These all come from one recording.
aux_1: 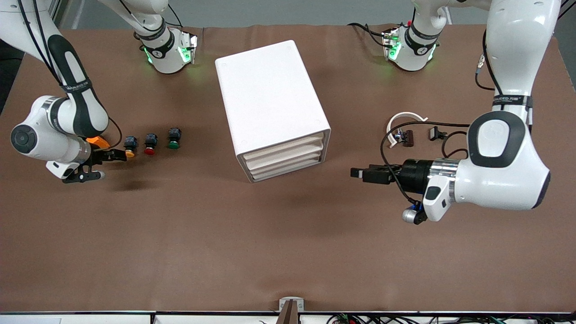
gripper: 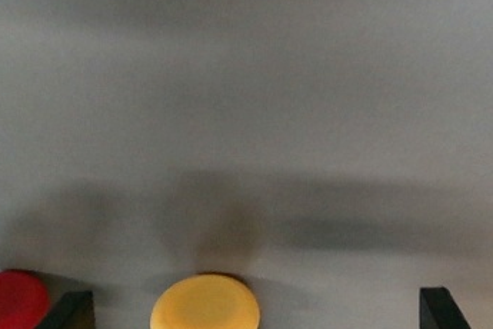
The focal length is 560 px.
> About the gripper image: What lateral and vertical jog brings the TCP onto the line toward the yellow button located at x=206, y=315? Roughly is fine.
left 0.02m, then down 0.02m
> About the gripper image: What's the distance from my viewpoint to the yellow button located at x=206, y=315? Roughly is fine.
0.20m
